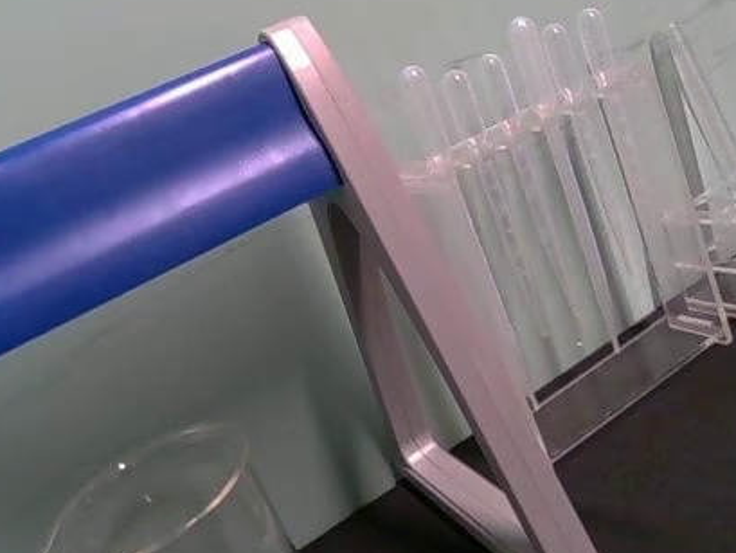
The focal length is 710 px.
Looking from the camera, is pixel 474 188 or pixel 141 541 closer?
pixel 141 541

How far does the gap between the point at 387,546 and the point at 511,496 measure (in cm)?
14.2

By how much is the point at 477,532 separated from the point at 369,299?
15.0cm

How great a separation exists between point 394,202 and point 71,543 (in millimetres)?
241

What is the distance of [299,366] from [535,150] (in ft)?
0.783

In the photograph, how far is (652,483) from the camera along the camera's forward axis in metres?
0.426

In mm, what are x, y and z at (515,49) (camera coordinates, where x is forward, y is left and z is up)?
(533, -113, 174)

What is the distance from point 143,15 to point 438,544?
385mm

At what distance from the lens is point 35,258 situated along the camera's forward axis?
0.895 feet

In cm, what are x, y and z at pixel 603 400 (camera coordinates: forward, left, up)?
(50.9, -16.6, -8.7)

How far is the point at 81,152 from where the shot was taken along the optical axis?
0.281 meters

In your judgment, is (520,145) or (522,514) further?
(520,145)

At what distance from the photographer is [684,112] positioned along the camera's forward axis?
0.614 metres

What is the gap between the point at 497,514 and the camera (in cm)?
42.9

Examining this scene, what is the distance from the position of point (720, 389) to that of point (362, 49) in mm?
336

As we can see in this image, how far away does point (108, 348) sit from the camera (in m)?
0.455

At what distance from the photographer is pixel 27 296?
273 mm

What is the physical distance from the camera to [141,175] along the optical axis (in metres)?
0.289

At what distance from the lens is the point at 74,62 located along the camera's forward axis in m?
0.433

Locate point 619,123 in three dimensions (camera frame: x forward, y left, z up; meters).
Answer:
(0.553, -0.198, 0.121)
